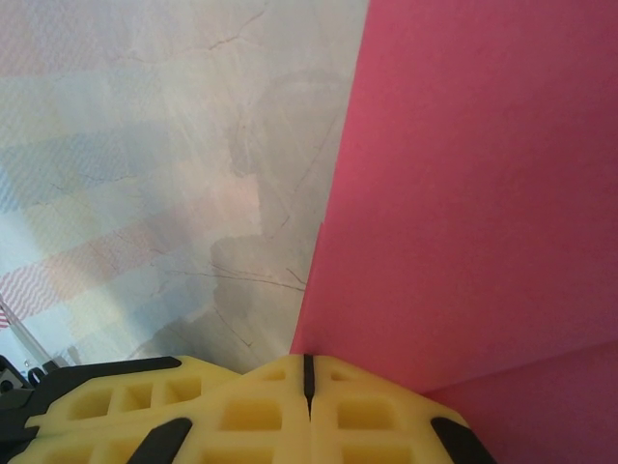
Prompt: Which object lies further away from the lens, the spot at pixel (312, 299) or the spot at pixel (389, 147)? Answer in a sentence.
Response: Measured from the camera, the farther of the spot at pixel (312, 299) and the spot at pixel (389, 147) is the spot at pixel (312, 299).

Prompt: From the camera, how far is the spot at pixel (313, 310)? Answer in a sentence.
Response: The camera depth at the spot at pixel (313, 310) is 8.4 cm.

Prompt: I'm trying to figure out how much farther back the spot at pixel (171, 266) is than the spot at pixel (390, 264). Any idea? Answer in a sentence.
Response: The depth of the spot at pixel (171, 266) exceeds that of the spot at pixel (390, 264) by 5.9 cm.

